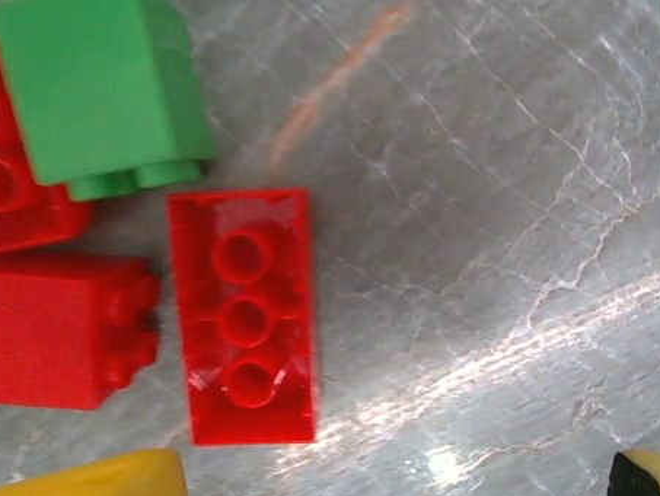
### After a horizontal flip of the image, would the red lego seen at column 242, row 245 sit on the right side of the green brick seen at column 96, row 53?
no

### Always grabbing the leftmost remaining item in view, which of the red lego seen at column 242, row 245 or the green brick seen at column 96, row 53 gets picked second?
the red lego

